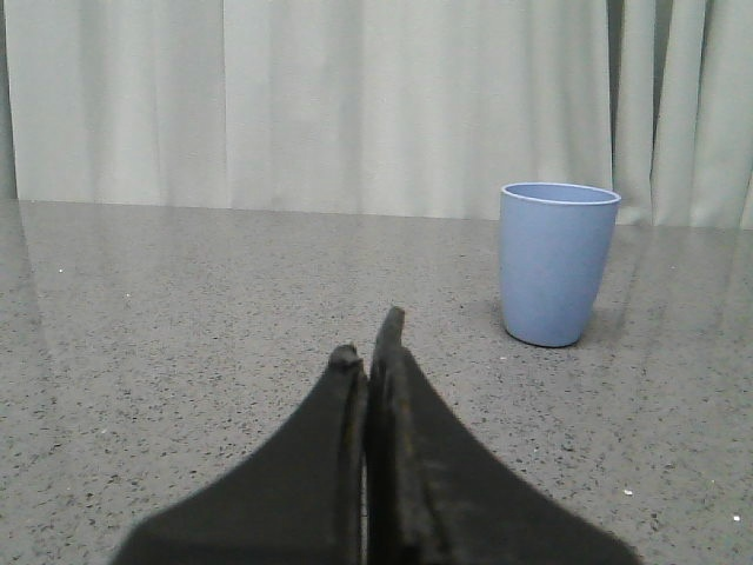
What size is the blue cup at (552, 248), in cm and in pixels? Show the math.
True span ≈ 12.2 cm
Edges: (539, 344), (562, 184)
Span in pixels = sqrt((562 - 539)^2 + (344 - 184)^2) = 162 px
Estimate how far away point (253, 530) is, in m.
0.06
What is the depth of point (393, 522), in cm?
7.4
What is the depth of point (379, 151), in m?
0.78
